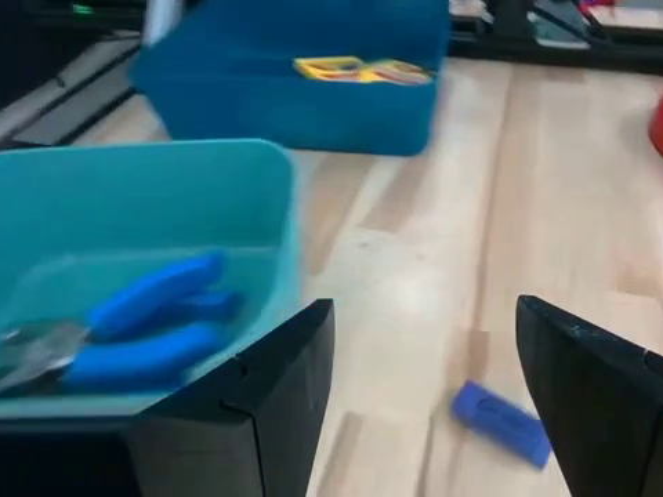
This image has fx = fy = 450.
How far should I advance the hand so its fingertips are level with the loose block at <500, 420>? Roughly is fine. 8 centimetres.
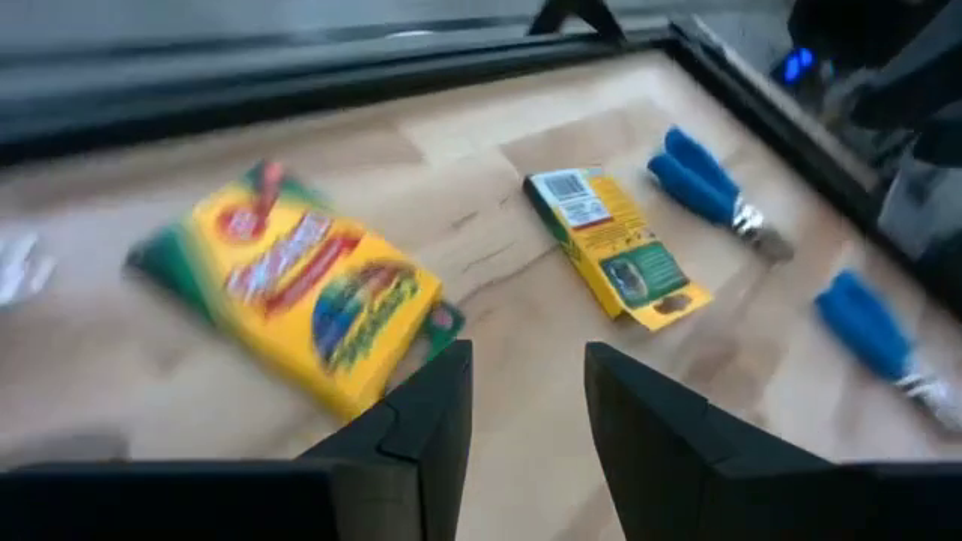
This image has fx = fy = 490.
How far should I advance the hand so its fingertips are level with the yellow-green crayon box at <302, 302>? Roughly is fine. 7 centimetres.
